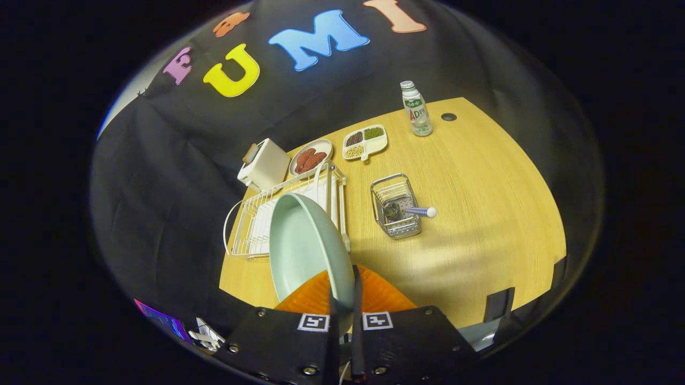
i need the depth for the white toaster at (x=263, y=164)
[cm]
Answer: Approximately 59.6 cm.
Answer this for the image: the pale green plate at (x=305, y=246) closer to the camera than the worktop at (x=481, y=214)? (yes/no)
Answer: yes
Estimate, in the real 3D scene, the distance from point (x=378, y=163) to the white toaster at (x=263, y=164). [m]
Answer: Estimated: 0.419 m.
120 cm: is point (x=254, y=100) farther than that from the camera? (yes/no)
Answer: no
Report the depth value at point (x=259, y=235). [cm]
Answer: Around 54.8 cm.
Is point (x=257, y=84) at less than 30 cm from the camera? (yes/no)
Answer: no
